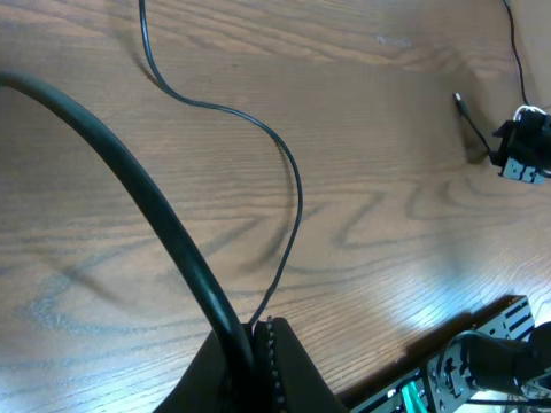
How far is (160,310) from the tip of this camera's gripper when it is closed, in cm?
23.3

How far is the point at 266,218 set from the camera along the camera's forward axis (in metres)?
0.382

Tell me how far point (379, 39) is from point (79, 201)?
0.475m

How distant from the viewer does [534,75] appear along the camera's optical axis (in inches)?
34.32

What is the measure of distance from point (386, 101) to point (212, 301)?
20.52 inches

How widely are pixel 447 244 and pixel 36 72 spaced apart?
54.2cm

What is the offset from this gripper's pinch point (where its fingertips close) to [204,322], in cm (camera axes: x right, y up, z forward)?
(-5.6, -6.9, 22.9)

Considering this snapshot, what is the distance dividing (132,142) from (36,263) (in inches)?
4.81

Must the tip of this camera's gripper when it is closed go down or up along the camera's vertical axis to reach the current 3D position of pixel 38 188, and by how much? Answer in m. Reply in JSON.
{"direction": "up", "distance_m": 0.047}

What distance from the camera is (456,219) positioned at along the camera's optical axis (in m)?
0.584

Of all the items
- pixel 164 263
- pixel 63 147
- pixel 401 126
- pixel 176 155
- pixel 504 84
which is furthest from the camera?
pixel 504 84

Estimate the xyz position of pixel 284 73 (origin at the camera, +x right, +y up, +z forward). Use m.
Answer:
(0.009, 0.153, 0.432)

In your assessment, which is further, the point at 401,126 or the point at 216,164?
the point at 401,126

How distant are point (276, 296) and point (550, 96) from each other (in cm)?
84.7

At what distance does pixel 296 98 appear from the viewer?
0.436 metres

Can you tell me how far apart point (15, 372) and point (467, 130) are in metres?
0.698

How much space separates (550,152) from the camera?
502mm

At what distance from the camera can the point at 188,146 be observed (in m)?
0.345

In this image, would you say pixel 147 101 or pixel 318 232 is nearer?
pixel 147 101

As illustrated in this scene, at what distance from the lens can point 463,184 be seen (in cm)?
61.4

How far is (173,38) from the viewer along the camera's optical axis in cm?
35.6

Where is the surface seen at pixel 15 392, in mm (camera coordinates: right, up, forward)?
(-175, -126, 238)

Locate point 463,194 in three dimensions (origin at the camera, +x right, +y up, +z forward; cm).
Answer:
(29.7, 1.9, 60.8)

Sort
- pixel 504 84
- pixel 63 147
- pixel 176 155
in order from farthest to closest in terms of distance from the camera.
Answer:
pixel 504 84
pixel 176 155
pixel 63 147

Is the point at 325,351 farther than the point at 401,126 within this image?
No

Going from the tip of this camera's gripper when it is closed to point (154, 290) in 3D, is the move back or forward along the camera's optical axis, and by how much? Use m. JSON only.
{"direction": "forward", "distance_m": 0.208}

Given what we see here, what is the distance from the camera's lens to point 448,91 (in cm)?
64.2
